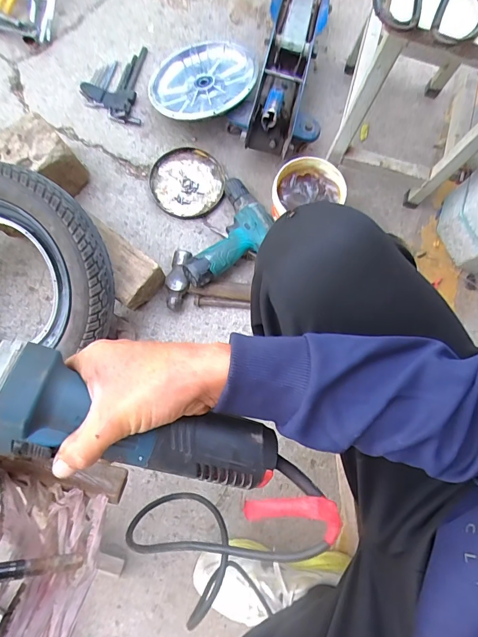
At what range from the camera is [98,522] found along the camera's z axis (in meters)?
0.369

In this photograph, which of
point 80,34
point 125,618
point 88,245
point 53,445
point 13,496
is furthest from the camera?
point 80,34

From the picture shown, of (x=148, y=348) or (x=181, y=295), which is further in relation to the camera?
(x=181, y=295)

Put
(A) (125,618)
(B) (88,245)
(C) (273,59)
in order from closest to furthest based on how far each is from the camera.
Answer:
(B) (88,245)
(A) (125,618)
(C) (273,59)

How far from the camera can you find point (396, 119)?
31.86 inches

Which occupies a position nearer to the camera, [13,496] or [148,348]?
[148,348]

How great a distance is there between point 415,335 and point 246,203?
18.08 inches

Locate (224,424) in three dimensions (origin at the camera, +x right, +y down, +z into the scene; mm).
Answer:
(-11, 85, 300)

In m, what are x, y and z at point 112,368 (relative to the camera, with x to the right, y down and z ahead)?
(-0.088, 0.035, 0.262)

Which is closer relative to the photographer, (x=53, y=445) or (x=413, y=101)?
(x=53, y=445)

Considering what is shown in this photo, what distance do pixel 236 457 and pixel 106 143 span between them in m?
0.683

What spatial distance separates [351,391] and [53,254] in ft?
1.577

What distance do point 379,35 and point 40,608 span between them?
88.9cm

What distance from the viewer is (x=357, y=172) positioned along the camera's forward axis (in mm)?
731

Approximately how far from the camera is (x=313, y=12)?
0.689 m

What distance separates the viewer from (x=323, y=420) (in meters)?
0.277

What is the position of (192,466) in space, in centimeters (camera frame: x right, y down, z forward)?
(-3.5, 11.2, 28.4)

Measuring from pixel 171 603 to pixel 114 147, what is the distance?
816 mm

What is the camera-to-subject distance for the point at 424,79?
2.716 ft

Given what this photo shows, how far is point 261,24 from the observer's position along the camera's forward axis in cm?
79.8

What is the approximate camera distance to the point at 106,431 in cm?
24.3

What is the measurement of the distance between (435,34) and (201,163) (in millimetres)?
439

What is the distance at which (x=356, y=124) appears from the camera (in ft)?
1.943
